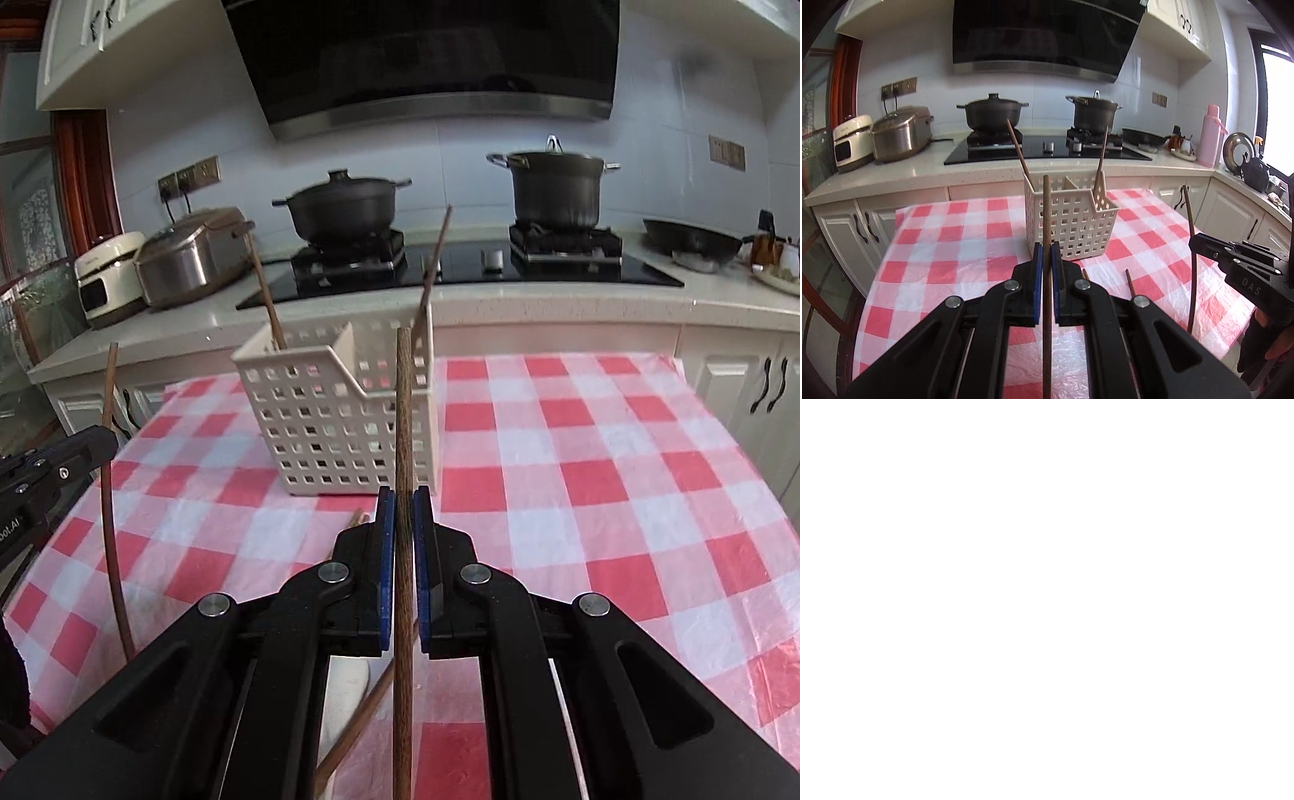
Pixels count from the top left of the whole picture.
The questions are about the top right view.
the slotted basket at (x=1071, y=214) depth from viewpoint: 27.8 cm
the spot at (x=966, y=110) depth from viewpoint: 62.5 cm
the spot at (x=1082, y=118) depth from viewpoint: 77.5 cm
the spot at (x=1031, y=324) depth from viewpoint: 6.0 cm
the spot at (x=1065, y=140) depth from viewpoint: 87.7 cm
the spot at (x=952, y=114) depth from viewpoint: 87.1 cm
